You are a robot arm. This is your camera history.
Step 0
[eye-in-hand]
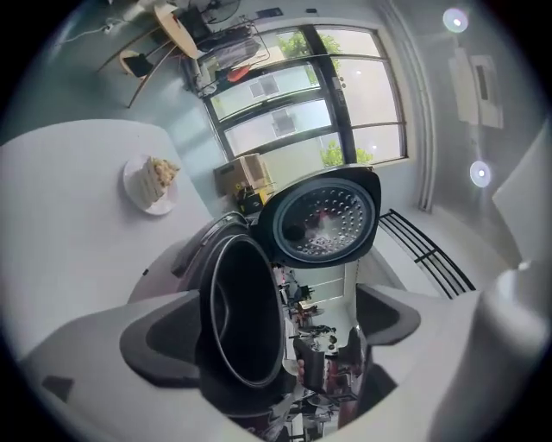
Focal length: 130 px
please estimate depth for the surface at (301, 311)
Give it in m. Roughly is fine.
4.7 meters.
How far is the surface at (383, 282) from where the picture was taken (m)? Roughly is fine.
2.3 meters.
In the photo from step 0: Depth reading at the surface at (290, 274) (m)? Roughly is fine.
3.3 meters.
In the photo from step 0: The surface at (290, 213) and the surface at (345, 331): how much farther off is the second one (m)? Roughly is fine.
3.7 meters.
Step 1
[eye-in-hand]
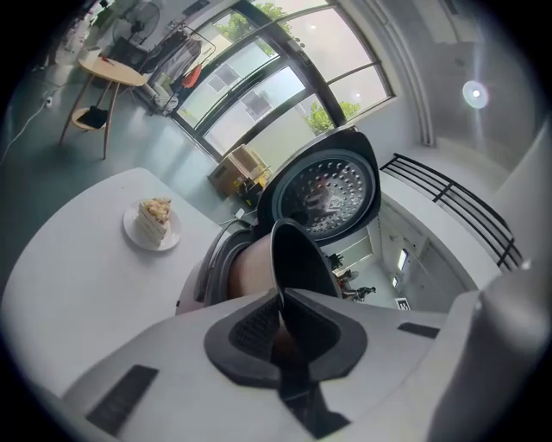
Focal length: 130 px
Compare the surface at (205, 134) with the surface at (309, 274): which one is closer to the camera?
The surface at (309, 274).
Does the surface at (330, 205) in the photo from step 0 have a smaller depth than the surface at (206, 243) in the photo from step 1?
Yes.
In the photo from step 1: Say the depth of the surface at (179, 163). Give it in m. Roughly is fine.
1.5 meters.
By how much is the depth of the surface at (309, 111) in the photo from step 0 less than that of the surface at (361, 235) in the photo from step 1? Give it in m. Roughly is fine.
2.1 meters.
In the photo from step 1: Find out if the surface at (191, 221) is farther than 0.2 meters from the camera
Yes.
